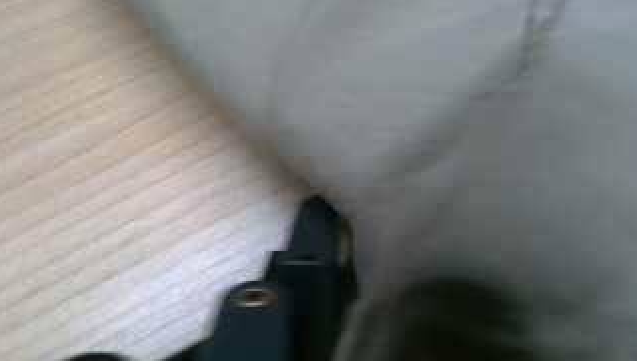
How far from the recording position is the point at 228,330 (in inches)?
2.46

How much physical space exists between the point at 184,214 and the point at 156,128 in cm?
3.3

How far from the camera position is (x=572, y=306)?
0.073 m

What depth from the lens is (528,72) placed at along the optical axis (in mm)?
117

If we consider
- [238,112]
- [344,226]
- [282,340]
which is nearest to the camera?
[282,340]

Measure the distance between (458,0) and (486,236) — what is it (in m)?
0.096

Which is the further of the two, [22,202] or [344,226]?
[22,202]

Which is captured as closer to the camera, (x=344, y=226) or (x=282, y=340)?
(x=282, y=340)

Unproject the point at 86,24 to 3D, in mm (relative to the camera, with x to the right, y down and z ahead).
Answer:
(-85, -57, 170)

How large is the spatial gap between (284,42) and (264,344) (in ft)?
0.313

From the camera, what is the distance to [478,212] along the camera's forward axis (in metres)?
0.085

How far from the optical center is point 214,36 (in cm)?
13.2

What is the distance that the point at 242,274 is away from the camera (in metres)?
0.115

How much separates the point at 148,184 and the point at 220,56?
0.141ft

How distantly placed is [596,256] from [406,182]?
0.130ft

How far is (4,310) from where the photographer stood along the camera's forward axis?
0.117 m

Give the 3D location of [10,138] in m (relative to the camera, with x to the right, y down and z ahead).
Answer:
(-0.097, -0.013, 0.145)

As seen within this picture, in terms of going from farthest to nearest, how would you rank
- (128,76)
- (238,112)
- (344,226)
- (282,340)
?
(128,76), (238,112), (344,226), (282,340)

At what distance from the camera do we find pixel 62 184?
13.4cm

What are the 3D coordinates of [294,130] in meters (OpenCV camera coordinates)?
(-0.006, -0.012, 0.107)

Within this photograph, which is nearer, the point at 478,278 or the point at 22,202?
the point at 478,278

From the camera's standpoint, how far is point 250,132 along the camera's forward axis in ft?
0.396
